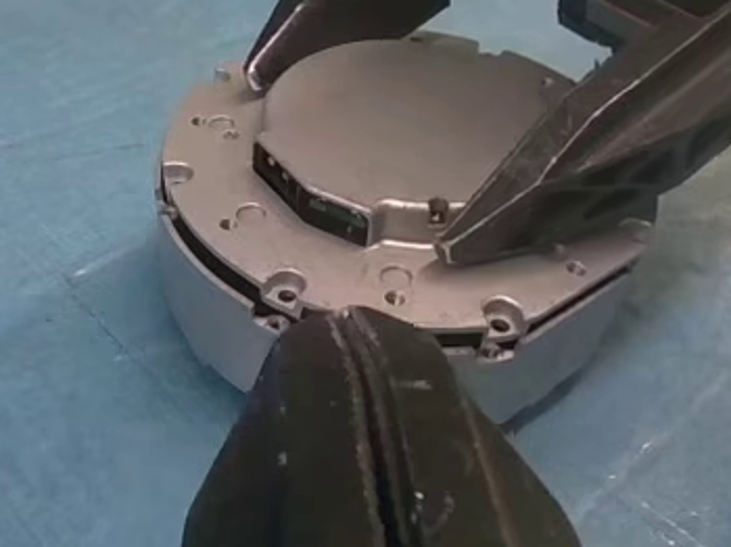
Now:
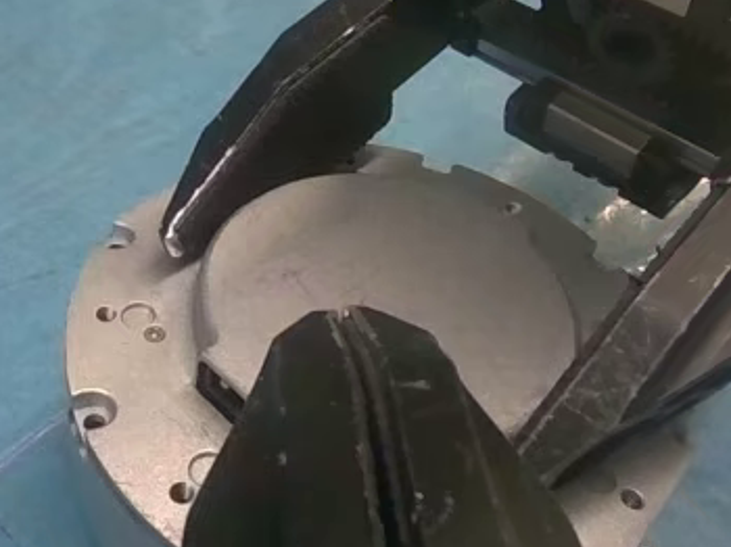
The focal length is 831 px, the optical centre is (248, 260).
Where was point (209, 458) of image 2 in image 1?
[253, 219]
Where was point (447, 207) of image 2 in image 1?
[459, 66]
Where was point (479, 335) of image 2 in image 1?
[469, 147]
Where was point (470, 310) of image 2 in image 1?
[465, 132]
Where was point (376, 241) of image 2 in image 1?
[399, 85]
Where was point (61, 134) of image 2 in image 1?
[155, 49]
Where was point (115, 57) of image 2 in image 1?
out of view
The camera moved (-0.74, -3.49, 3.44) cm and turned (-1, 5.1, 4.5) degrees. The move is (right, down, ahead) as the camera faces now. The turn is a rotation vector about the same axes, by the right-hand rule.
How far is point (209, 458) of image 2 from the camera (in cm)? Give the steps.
Same point in image 1: (253, 219)
Lens distortion: small
With the camera's turn undone = (253, 219) rotated by (1, -5.1, -4.5) degrees = (175, 207)
Parallax in y = 207 - 458 = -251 px
Pixels from centre = 207 - 260 = -53 px
Depth = (focal length * move down - pixels from centre * move ahead) / parallax = (831 * (-3.49) - (-53) * 3.44) / (-251) = (-2900.19 - (-182.32)) / (-251) = -2717.87 / (-251) = 10.8 cm
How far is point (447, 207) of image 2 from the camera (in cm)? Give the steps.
Same point in image 1: (459, 66)
Lens distortion: small
With the camera's turn undone = (459, 66) rotated by (1, -5.1, -4.5) degrees = (367, 41)
Parallax in y = 41 - 207 = -166 px
Pixels from centre = 41 - 260 = -219 px
Depth = (focal length * move down - pixels from centre * move ahead) / parallax = (831 * (-3.49) - (-219) * 3.44) / (-166) = (-2900.19 - (-753.36)) / (-166) = -2146.83 / (-166) = 12.9 cm
